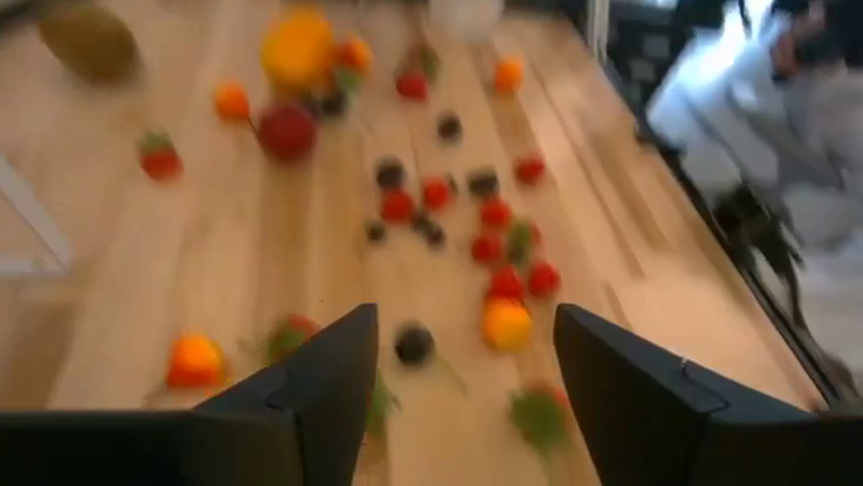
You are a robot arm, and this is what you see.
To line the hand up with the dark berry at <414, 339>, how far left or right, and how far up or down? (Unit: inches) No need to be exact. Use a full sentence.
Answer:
Getting the TCP in line with the dark berry at <414, 339> takes 1 inch left and 3 inches down.
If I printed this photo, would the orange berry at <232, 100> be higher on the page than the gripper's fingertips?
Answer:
Yes.
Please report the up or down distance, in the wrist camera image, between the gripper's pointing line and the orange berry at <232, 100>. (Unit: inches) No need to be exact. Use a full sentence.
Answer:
Relative to where the jaws point in the wrist view, the orange berry at <232, 100> is 2 inches up.
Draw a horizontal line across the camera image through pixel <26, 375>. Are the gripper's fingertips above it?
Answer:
Yes.
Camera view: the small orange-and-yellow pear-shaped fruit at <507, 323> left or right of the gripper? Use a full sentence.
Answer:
In the photo, the small orange-and-yellow pear-shaped fruit at <507, 323> is found to the right of the gripper.
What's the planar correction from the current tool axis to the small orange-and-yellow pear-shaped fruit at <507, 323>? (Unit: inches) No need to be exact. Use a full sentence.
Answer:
The sideways and vertical offset from the gripper's axis to the small orange-and-yellow pear-shaped fruit at <507, 323> is 1 inch right and 3 inches down.
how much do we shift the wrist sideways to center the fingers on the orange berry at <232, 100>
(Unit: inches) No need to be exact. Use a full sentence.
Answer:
The lateral move that lines the hand up with the orange berry at <232, 100> is 7 inches left.
